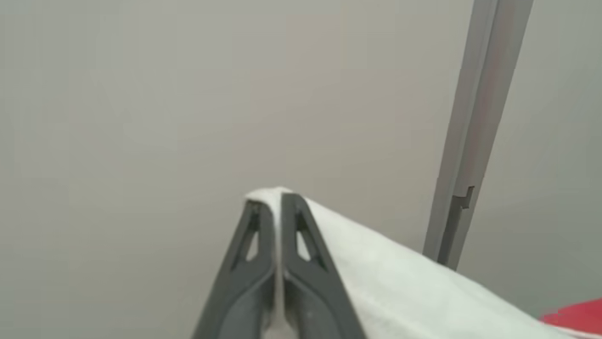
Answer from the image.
I'm trying to figure out if the point at x=182, y=250 or the point at x=162, y=98 is closer to the camera. Which?
=> The point at x=162, y=98.
The point at x=172, y=309 or the point at x=238, y=89, which one's closer?
=> Going with the point at x=238, y=89.
Find the distance between the point at x=96, y=281 and the camera. Report lengths in cm.
=> 41.1 cm, roughly.
I want to know how far the point at x=218, y=150 is from the camera. Report lengths in cm.
=> Roughly 38.9 cm from the viewpoint.
Estimate the distance from the camera to the point at x=125, y=156. Report lengths in cm.
=> The point at x=125, y=156 sits about 36.2 cm away.
